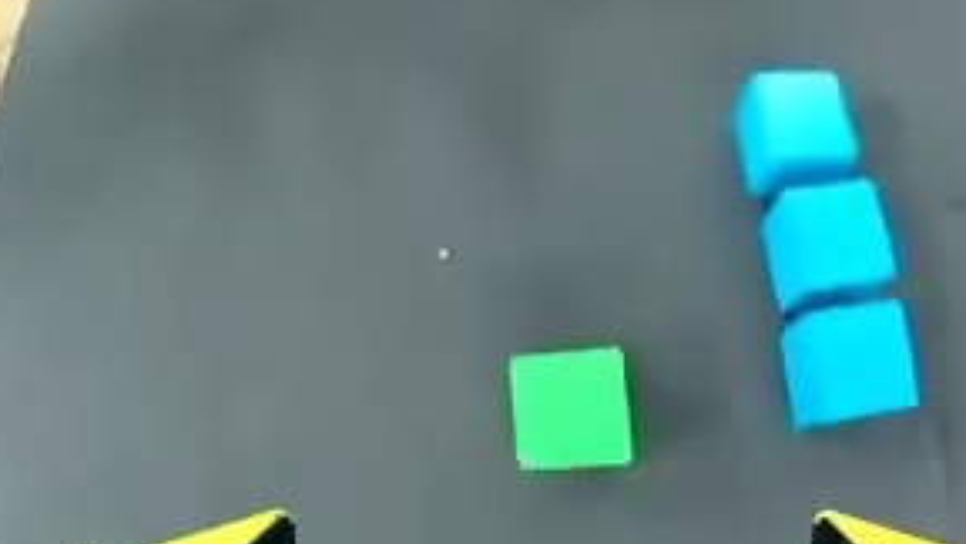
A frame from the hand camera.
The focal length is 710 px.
Measure how far the blue cube seen at (x=799, y=139) and the green cube seen at (x=568, y=397) are from each other. No need to be exact.
~10 cm

How much is the width of the green cube seen at (x=568, y=397)? No need to be exact.
I'd say 3 cm.

What's the range from the camera to the green cube seen at (x=568, y=397)? No need to be exact.
Approximately 18 cm.

